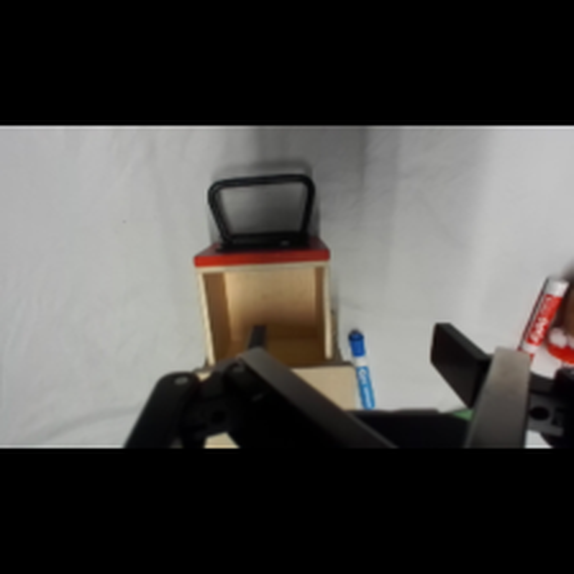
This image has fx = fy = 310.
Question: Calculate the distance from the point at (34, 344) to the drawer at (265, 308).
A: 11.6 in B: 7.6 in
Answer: A: 11.6 in

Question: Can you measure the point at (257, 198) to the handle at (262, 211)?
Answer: 0.6 in

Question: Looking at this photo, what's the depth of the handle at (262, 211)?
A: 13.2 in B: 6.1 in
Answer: A: 13.2 in

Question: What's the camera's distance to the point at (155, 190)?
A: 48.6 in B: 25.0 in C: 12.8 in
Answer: C: 12.8 in

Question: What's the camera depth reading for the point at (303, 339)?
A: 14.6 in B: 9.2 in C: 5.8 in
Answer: A: 14.6 in

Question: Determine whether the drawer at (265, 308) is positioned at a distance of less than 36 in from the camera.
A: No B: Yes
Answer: B: Yes

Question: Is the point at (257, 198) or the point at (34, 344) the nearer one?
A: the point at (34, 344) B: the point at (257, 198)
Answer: B: the point at (257, 198)

